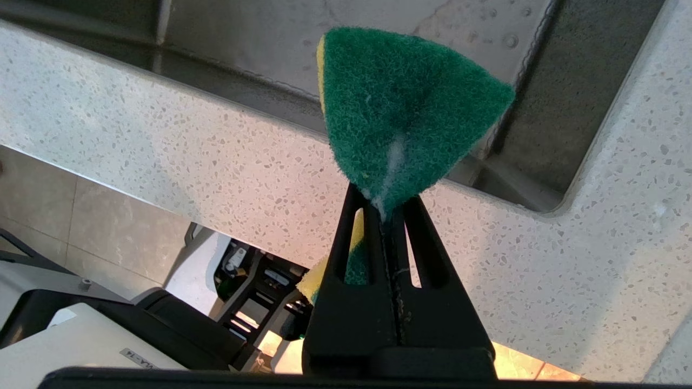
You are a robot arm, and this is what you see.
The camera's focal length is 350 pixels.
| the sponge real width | 4 centimetres |
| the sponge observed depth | 10 centimetres |
